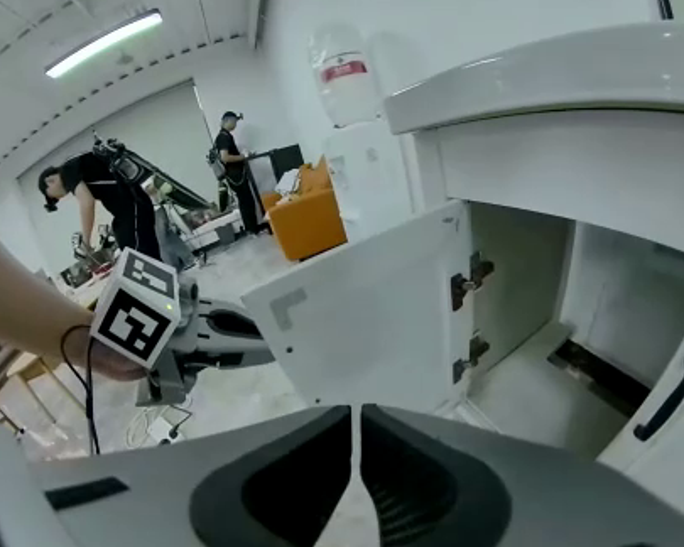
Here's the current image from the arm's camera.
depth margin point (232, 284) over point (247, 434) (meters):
2.25
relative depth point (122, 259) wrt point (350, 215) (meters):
-1.07
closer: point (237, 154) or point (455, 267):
point (455, 267)
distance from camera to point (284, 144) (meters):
3.56
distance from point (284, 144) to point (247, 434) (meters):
4.09
